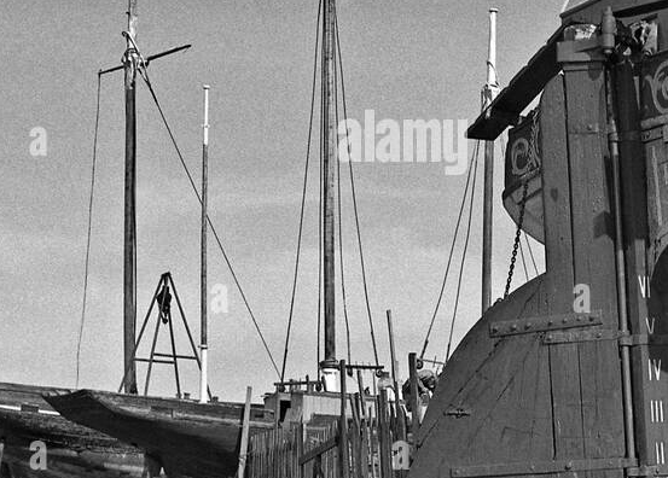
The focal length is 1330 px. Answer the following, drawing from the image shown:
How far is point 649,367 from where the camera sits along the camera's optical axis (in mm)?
10219

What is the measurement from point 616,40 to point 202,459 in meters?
13.3

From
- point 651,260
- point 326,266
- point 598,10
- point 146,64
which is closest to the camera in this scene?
point 651,260

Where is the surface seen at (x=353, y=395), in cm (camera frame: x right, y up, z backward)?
(22, -172, -1464)

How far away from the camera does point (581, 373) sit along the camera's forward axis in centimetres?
1047

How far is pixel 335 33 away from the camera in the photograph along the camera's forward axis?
29.5 meters

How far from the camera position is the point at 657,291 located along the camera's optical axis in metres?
10.3

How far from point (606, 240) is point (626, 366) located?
3.32 feet

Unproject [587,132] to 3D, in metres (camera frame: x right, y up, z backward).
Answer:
(2.08, 0.88, -10.76)

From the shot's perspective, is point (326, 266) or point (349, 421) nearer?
point (349, 421)

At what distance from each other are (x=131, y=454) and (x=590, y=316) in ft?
47.3

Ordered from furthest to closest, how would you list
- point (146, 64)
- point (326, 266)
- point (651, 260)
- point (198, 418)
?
point (146, 64)
point (326, 266)
point (198, 418)
point (651, 260)

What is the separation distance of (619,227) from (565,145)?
33.1 inches

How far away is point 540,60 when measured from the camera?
40.8 ft

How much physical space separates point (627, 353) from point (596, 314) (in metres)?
0.39

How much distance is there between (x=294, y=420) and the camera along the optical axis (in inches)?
805

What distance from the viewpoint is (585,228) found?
10.6 meters

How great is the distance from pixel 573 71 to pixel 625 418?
288cm

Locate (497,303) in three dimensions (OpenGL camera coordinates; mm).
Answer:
(1448, -572, -11722)

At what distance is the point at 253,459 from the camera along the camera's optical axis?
18780 millimetres

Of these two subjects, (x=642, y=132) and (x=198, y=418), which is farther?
(x=198, y=418)

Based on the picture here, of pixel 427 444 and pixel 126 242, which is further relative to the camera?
pixel 126 242

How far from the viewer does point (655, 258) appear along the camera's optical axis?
1023 cm
